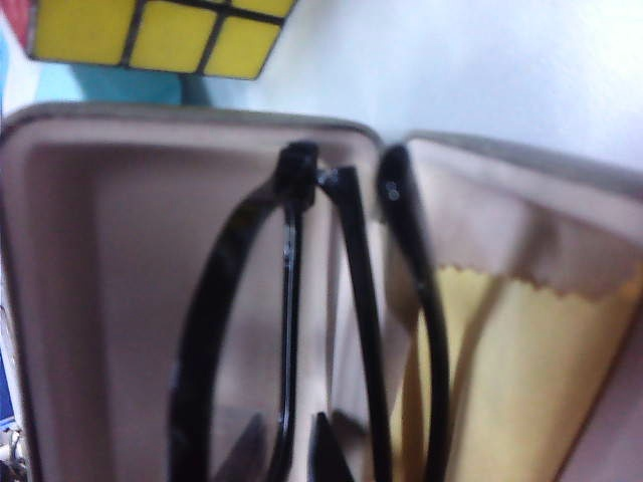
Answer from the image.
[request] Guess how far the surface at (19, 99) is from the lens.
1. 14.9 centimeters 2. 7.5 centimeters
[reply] 1. 14.9 centimeters
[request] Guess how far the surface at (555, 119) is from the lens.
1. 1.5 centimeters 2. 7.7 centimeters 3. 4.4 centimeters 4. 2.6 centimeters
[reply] 2. 7.7 centimeters
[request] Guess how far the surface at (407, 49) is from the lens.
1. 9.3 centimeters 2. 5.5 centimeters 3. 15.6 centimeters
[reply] 1. 9.3 centimeters
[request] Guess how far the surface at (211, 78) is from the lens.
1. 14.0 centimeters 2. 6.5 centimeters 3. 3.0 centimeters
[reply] 1. 14.0 centimeters
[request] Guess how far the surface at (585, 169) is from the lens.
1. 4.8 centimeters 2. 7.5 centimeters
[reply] 2. 7.5 centimeters
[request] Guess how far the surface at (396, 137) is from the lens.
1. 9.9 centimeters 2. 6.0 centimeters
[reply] 1. 9.9 centimeters
